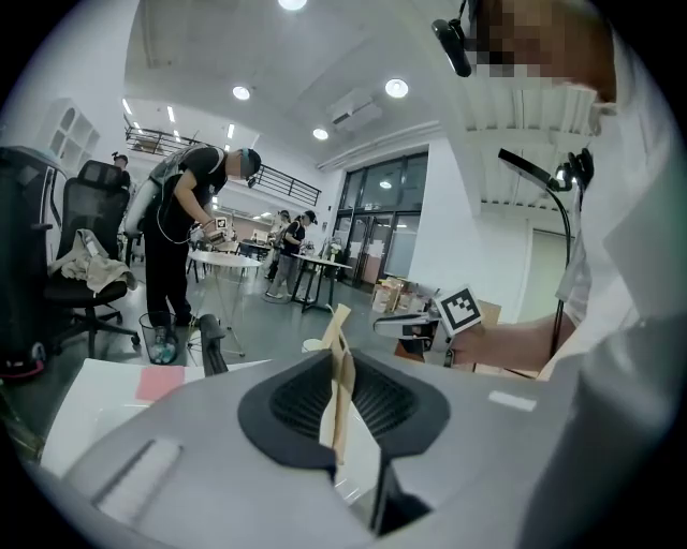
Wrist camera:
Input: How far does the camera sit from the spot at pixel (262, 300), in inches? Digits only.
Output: 87.2
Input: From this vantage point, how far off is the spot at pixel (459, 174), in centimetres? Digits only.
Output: 288.3
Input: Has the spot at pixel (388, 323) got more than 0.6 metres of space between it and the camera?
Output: No.
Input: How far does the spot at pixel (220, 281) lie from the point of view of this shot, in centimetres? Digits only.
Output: 244.4
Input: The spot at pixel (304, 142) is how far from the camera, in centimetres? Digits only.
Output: 518.8
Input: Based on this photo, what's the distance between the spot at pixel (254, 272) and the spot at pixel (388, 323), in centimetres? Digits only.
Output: 420.6
